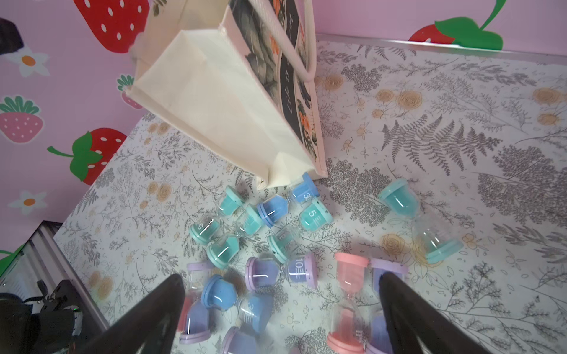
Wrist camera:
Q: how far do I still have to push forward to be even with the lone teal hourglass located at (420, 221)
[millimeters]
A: 163 millimeters or so.
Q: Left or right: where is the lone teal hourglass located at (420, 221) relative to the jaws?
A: Hmm, right.
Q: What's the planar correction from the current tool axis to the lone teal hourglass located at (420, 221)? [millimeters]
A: It's 198 millimeters right and 95 millimeters down.
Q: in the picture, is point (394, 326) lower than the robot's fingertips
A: Yes.
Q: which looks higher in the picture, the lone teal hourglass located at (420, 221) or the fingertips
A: In the picture, the lone teal hourglass located at (420, 221) appears higher than the fingertips.
